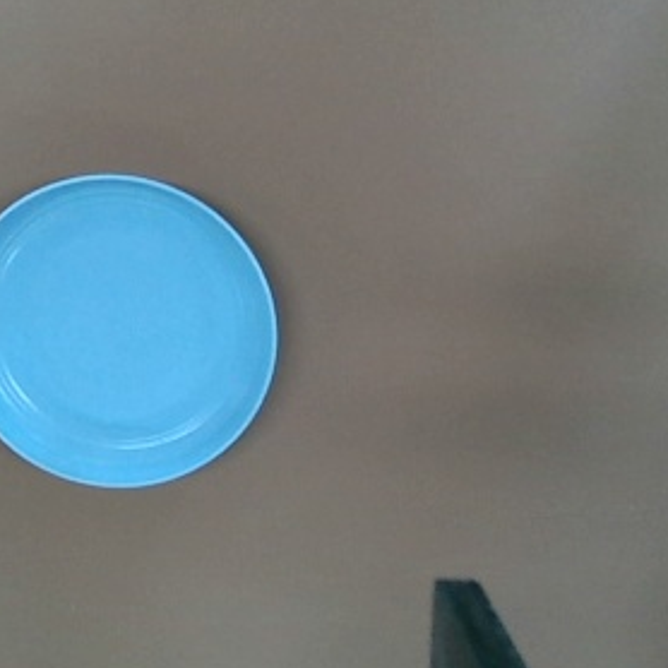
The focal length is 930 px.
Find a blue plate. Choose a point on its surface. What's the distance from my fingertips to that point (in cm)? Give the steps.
Where the fingertips would meet: pixel (168, 601), depth ≈ 16.4 cm
Blue plate: pixel (118, 332), depth ≈ 58.3 cm
Forward = object depth − fingertip depth = 58.3 − 16.4 = 41.9 cm
Right of the fingertips ≈ -5.8 cm
Down from the fingertips ≈ -1.6 cm
Total distance = √(forward² + right² + down²) = √(41.9² + (-5.8)² + (-1.6)²) = 42.3 cm
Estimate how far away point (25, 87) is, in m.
0.56
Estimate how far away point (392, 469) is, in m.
0.60
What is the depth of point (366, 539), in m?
0.61
